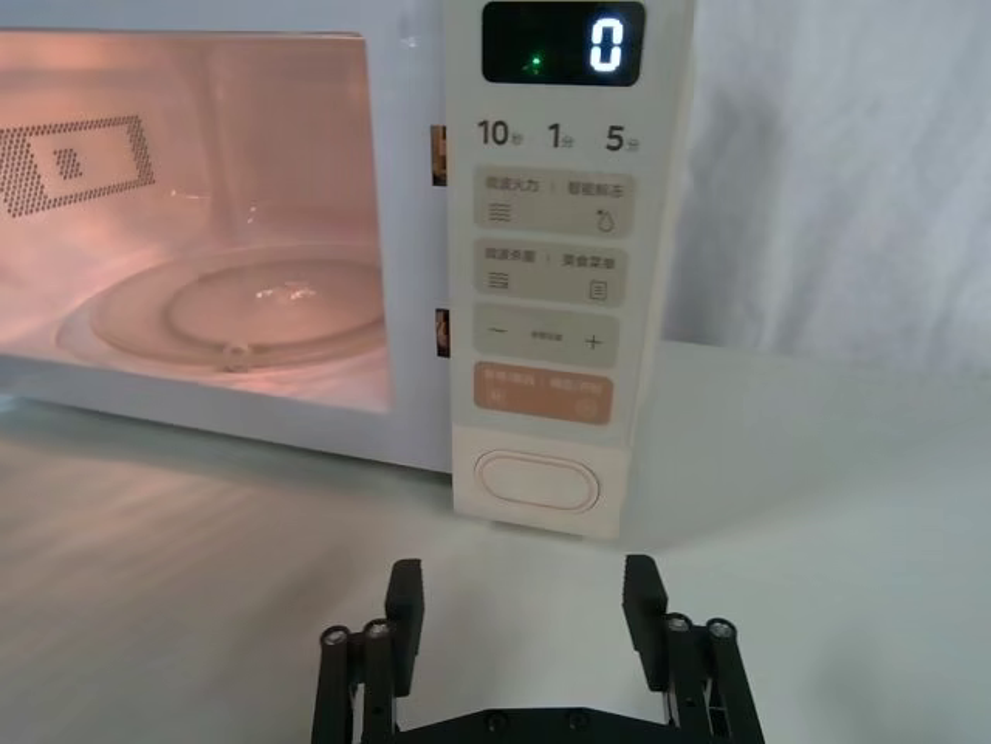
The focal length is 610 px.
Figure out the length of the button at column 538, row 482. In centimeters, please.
5.7
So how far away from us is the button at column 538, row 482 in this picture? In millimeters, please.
279
